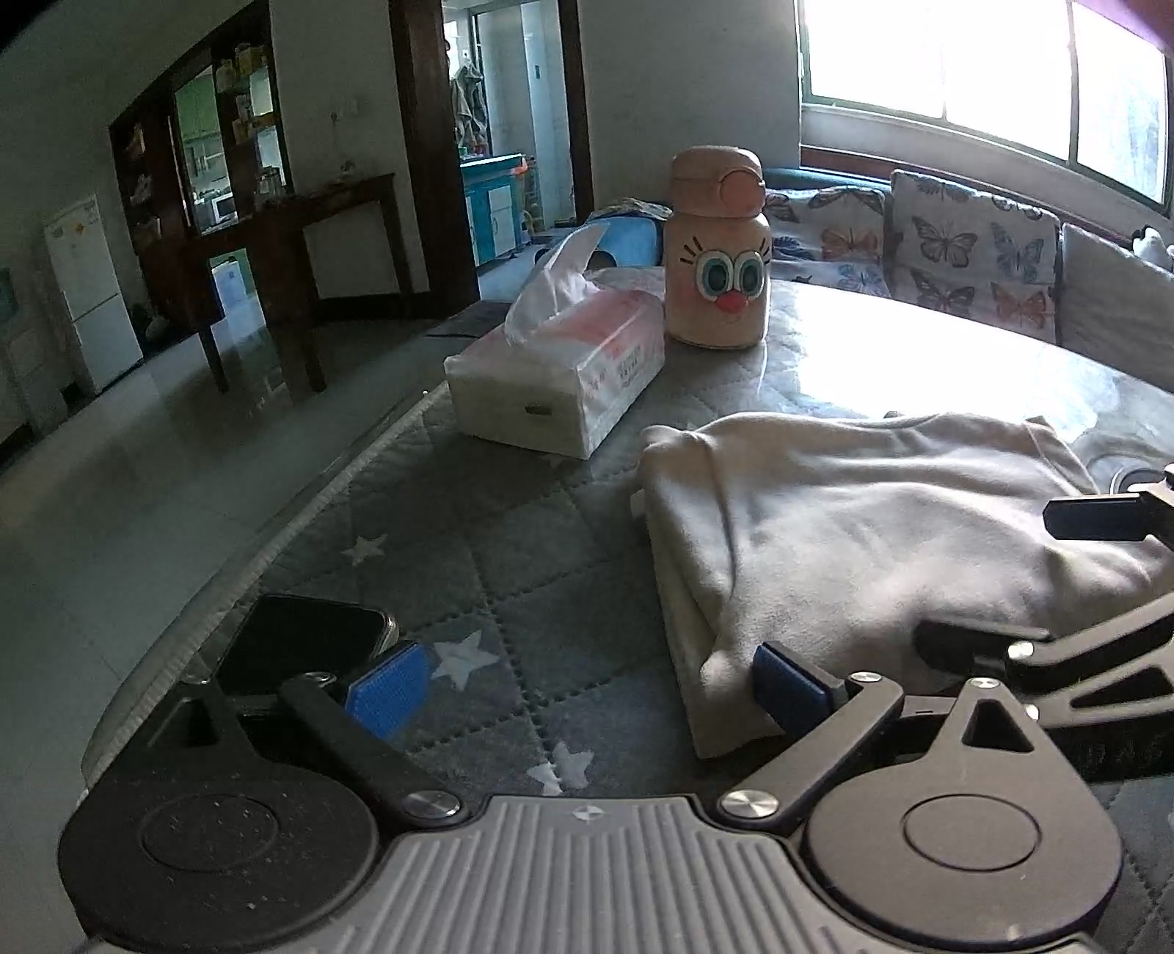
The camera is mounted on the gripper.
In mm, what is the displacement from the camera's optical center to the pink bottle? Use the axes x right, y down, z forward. (84, -193, 332)
